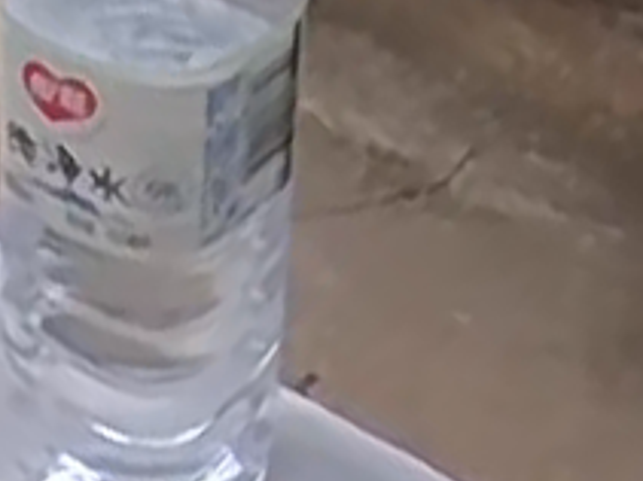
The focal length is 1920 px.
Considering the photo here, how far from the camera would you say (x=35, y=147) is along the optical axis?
418 millimetres

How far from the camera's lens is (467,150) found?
1.68 meters

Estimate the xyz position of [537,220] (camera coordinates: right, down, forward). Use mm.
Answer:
(181, -17, 1605)

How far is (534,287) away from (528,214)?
0.343 ft

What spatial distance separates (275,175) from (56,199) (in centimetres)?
5.1

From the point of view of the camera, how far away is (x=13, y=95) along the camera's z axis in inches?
16.36

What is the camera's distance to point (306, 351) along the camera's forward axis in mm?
1439

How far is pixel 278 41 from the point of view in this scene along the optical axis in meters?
0.42

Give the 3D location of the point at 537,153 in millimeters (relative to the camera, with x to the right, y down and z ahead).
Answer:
(190, -76, 1679)

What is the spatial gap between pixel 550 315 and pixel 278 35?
3.646 ft

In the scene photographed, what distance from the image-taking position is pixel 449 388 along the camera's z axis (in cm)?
138.9

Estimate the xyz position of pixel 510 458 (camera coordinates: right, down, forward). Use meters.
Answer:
(0.133, 0.153, 1.360)

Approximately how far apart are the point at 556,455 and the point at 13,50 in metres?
0.99

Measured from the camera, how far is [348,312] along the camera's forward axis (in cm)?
145.4

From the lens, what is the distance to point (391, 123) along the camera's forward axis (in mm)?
1710

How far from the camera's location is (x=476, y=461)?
53.50 inches
